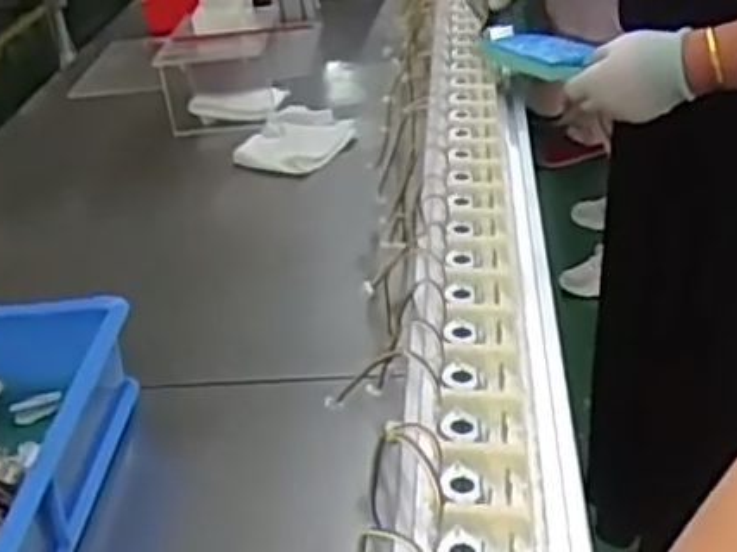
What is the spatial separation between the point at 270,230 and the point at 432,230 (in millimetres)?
494

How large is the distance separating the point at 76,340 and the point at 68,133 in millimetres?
765

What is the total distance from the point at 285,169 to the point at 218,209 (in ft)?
0.344

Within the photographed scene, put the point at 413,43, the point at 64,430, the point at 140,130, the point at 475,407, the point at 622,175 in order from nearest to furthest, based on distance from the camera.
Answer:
the point at 475,407
the point at 64,430
the point at 622,175
the point at 413,43
the point at 140,130

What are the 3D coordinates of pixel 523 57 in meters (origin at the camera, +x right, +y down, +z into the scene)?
(0.165, -0.232, 1.091)

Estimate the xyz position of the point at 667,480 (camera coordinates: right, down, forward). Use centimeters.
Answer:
(43.0, 29.5, 147.8)

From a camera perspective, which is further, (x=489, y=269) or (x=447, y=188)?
(x=447, y=188)

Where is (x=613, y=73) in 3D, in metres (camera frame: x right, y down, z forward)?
(0.236, -0.196, 0.989)

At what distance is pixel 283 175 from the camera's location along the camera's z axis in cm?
131.4

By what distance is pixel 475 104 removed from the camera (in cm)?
107.3

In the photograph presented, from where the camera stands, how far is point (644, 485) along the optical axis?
4.892 feet

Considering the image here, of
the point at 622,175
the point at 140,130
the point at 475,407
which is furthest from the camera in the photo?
the point at 140,130

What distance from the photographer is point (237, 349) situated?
131.9 cm

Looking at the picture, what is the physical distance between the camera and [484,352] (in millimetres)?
668

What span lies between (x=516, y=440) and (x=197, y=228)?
31.90 inches

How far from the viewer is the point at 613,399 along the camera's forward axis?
4.747 ft

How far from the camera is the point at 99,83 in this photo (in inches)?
65.16

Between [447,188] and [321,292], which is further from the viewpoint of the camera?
[321,292]

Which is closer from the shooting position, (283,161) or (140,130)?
(283,161)

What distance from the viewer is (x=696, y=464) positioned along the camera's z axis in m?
1.475

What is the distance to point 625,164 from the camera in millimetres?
1227

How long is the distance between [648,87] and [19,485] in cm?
66.9

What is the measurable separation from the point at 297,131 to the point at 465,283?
715 millimetres
